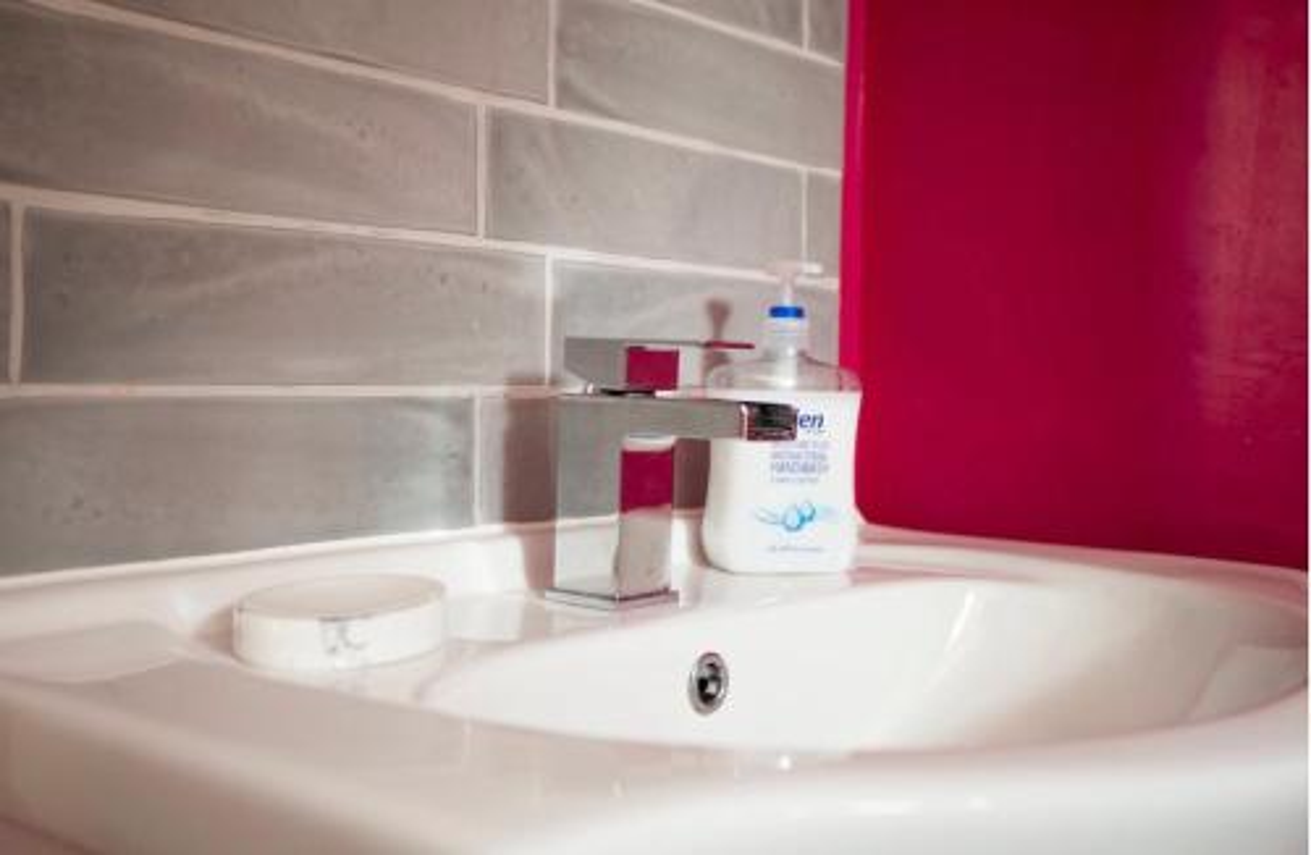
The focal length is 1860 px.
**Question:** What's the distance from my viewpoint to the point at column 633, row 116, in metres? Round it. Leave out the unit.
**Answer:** 1.11

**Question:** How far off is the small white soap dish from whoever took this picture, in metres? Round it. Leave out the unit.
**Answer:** 0.81

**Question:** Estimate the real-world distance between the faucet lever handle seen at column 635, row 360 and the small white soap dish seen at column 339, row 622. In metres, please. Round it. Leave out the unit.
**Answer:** 0.25

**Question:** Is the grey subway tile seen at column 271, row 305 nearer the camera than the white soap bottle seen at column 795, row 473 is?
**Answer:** Yep

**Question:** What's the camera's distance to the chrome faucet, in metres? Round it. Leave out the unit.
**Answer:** 1.00

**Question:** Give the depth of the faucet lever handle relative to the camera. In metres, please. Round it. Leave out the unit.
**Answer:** 0.99

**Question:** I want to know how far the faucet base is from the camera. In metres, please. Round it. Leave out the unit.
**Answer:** 0.96

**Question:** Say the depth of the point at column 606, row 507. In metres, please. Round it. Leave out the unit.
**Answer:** 1.02

